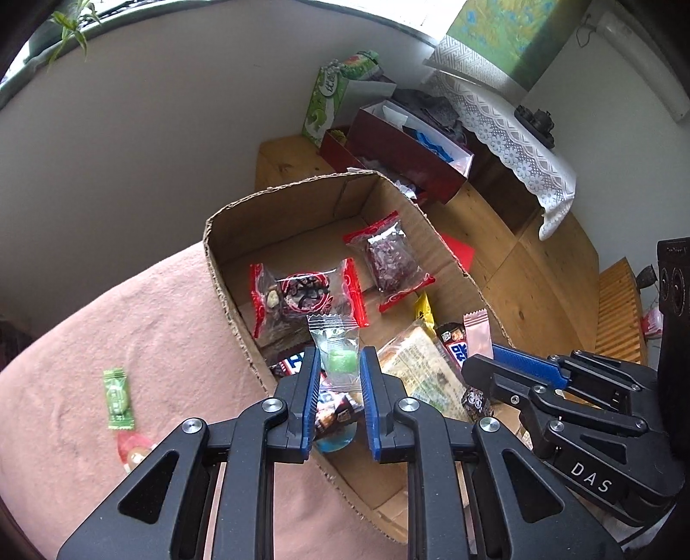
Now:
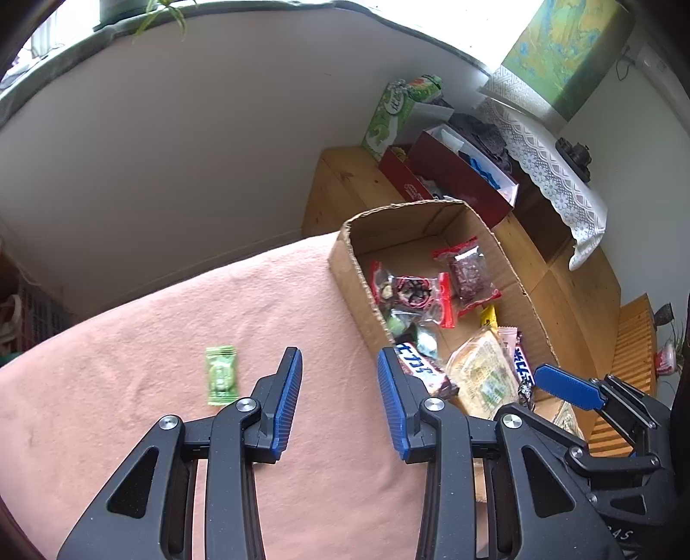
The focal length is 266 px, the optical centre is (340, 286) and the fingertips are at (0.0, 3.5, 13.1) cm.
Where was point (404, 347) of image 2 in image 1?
[299, 359]
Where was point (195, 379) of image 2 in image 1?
[98, 403]
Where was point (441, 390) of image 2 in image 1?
[337, 413]
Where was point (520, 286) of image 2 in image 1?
[459, 266]
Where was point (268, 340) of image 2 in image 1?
[155, 359]
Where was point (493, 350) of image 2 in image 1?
[420, 353]
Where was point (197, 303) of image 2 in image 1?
[94, 327]
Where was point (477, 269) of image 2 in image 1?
[397, 251]
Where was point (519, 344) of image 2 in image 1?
[464, 339]
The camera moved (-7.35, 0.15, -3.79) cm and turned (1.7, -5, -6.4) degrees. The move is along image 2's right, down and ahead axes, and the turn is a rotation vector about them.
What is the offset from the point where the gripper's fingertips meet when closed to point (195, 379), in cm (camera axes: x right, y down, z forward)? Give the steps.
Same point in image 1: (98, 403)
Lens distortion: too large to triangulate
Depth by eye ≈ 17.8 cm
Right of the camera ≈ -11.4 cm
Down from the camera ≈ 7.4 cm
Offset = (right, down, depth) - fingertips = (-11.4, 7.4, 17.8) - (0.0, 3.5, 13.1) = (-11.4, 3.9, 4.7) cm
Between the fingers? no
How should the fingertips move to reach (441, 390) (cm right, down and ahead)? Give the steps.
Same point in image 1: (337, 413)
Lens distortion: too large to triangulate
Depth by eye ≈ 17.8 cm
Right of the camera ≈ 7.6 cm
Down from the camera ≈ 7.8 cm
Offset = (right, down, depth) - fingertips = (7.6, 7.8, 17.8) - (0.0, 3.5, 13.1) = (7.6, 4.3, 4.7) cm
Between the fingers? no
